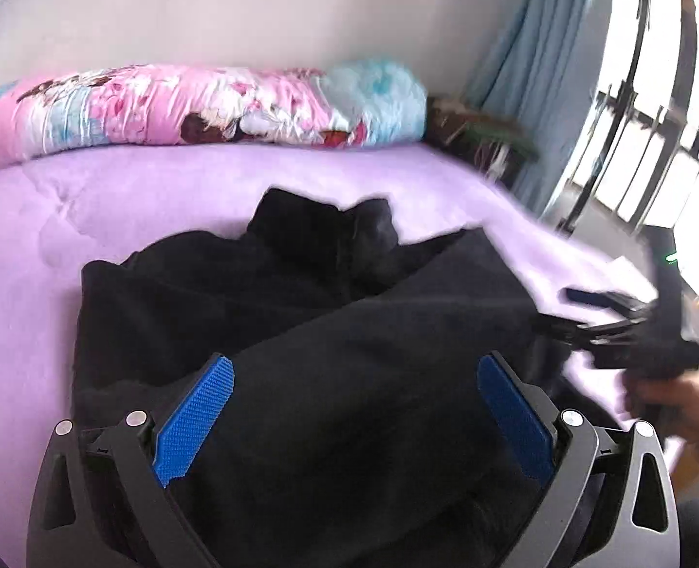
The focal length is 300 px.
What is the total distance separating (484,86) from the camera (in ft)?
3.56

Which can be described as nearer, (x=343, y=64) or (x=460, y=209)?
(x=460, y=209)

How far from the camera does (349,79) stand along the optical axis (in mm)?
762

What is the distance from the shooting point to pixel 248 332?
237mm

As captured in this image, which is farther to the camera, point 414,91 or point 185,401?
point 414,91

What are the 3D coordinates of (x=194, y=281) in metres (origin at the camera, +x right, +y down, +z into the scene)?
(-0.142, -0.002, 0.252)

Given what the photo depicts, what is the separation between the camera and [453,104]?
102.1 cm

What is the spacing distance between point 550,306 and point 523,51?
1.19m

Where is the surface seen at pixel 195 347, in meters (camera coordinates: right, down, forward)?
(-0.119, 0.050, 0.211)

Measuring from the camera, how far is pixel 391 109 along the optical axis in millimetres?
754

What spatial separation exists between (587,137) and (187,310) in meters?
1.30

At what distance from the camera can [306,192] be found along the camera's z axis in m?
0.51

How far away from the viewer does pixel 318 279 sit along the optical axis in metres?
0.31

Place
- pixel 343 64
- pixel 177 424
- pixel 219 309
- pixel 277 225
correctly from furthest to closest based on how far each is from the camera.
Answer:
pixel 343 64 → pixel 277 225 → pixel 219 309 → pixel 177 424

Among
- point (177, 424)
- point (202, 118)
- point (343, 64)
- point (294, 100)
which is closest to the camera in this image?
point (177, 424)

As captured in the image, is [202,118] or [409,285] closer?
[409,285]

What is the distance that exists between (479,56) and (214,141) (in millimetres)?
1249

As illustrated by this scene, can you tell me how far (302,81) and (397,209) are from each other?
0.56m

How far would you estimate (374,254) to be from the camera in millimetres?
323

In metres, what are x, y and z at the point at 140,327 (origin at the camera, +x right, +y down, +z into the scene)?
(-0.173, 0.037, 0.206)

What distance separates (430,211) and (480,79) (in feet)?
3.43

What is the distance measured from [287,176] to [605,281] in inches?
27.27

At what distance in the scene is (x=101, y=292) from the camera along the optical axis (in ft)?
0.65
